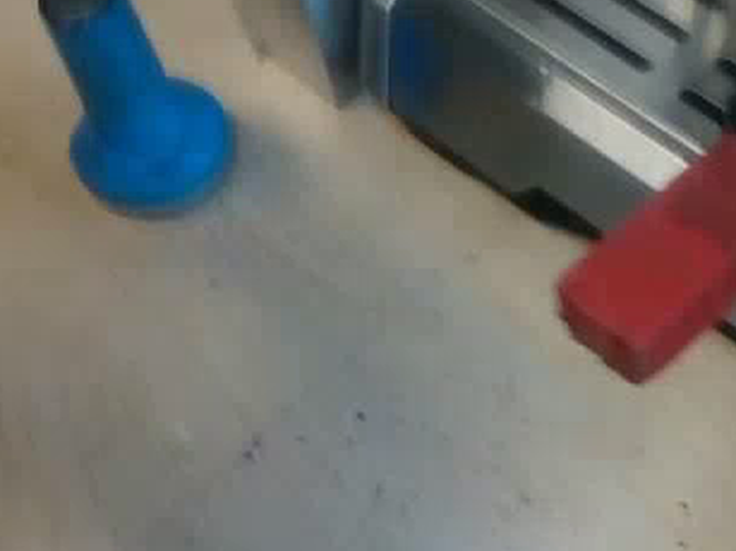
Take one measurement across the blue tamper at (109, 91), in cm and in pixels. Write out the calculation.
Real size: about 7.8 cm
Edge pixels: (38, 3), (201, 204)
Apparent size = sqrt((201 - 38)^2 + (204 - 3)^2) = 259 px
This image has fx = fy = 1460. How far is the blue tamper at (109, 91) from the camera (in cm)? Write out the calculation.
Distance from the camera = focal length * real size / apparent size = 1460 * 7.8 / 259 = 44.0 cm
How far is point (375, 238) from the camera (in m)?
0.468
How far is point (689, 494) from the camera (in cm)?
41.2
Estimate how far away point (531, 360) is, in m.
0.440
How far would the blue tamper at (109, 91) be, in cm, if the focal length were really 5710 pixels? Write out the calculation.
Distance from the camera = focal length * real size / apparent size = 5710 * 7.8 / 259 = 172.0 cm
